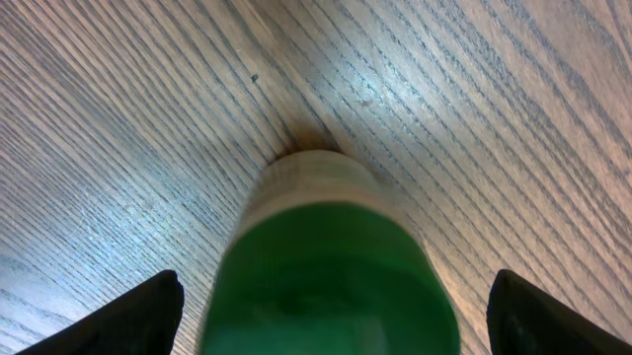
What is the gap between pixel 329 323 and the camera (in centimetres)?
6.4

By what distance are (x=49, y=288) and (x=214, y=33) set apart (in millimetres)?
154

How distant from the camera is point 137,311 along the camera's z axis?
75 millimetres

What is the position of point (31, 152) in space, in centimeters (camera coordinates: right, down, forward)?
(-12.7, -1.2, 14.1)

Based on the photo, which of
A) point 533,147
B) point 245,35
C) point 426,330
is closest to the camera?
point 426,330

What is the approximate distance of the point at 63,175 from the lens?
0.477ft

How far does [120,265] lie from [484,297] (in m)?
0.197

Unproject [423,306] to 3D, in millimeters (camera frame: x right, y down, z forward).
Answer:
(23, 28, 69)

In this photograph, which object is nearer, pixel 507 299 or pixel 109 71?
pixel 507 299

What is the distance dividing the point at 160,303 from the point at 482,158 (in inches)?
5.78

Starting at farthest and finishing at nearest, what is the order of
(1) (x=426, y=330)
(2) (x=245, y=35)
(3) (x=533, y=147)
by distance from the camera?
(3) (x=533, y=147)
(2) (x=245, y=35)
(1) (x=426, y=330)

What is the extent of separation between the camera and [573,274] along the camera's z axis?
180mm

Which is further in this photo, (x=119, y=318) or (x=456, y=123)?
(x=456, y=123)

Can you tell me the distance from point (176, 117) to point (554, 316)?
0.145 metres

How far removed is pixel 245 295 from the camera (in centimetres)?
6.7

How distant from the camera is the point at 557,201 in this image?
0.165 m

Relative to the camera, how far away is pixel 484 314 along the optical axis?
0.606 feet

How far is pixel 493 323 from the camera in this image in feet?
0.284

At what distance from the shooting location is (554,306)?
2.67 inches

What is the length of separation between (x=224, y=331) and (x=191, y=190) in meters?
0.095

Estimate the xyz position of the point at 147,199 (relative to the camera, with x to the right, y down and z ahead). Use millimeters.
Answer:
(-80, 10, 151)

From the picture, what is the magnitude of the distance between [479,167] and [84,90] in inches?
7.17
